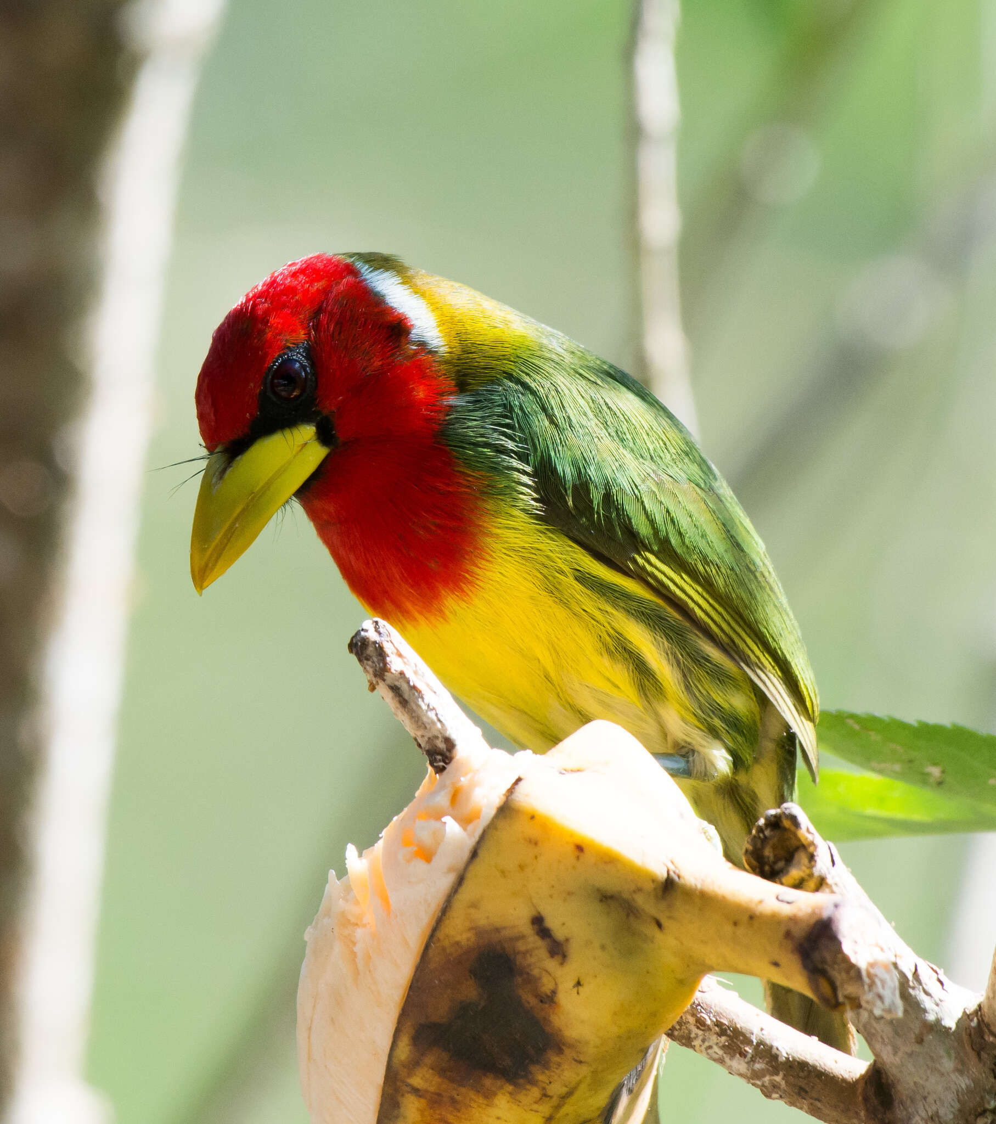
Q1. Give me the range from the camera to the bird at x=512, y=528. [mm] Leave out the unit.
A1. 212

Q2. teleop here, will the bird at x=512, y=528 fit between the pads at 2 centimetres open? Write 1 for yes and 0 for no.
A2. 0

